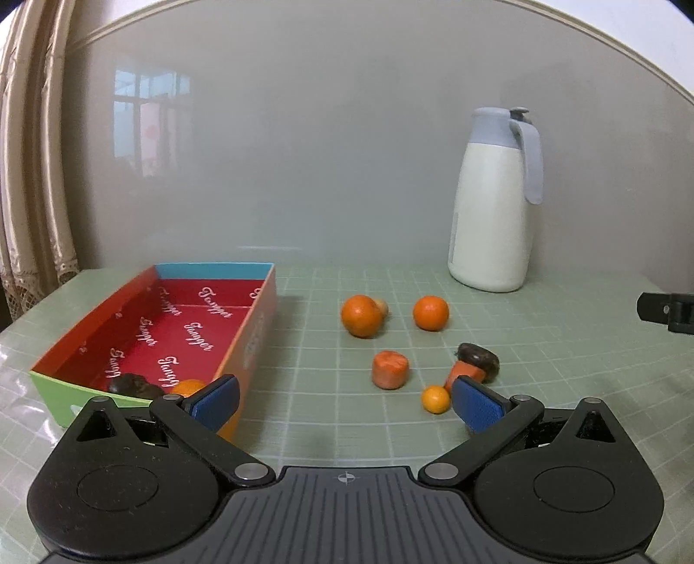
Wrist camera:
Prompt: How far is the small kumquat at (435, 399) from me, looking through this camera?
Response: Approx. 22.6 centimeters

Prompt: Between the white jug at (492, 216) and the dark fruit at (130, 383), which is further from where the shot was taken?
Response: The white jug

Prompt: Estimate the distance from the camera to the carrot chunk at (389, 369).
Response: Approx. 25.2 centimeters

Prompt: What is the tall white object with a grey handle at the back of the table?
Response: A jug

Prompt: Measured from the camera, is the green grid mat at (329, 424) farther than the point at (280, 170)? Yes or no?
Response: No

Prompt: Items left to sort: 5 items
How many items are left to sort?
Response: 5 items

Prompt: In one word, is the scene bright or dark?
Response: Bright

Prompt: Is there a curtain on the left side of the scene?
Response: Yes, there is.

